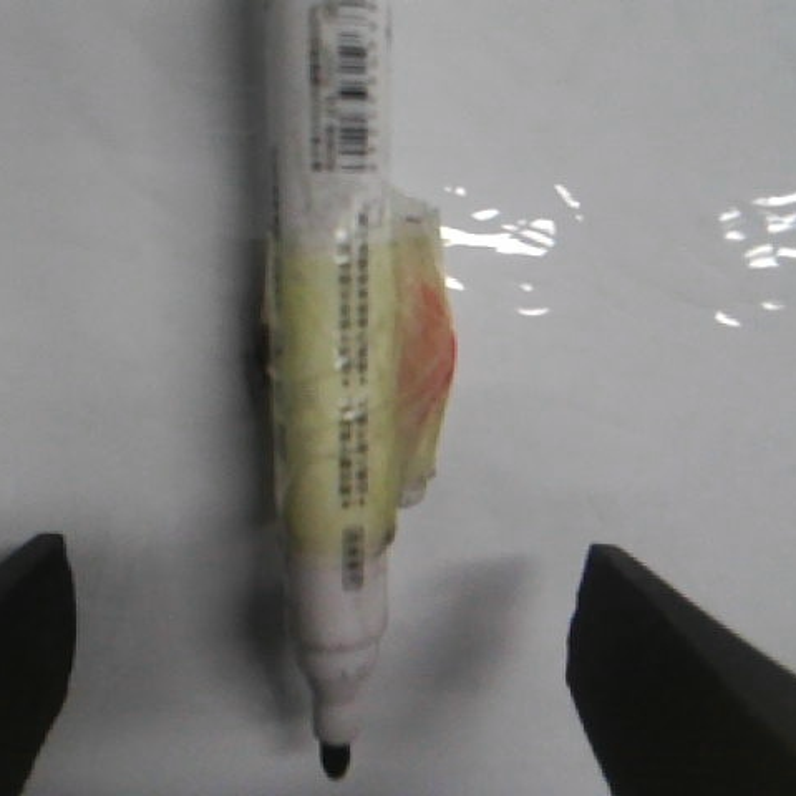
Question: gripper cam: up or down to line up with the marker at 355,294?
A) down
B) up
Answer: B

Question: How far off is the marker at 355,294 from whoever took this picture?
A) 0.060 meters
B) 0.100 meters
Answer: B

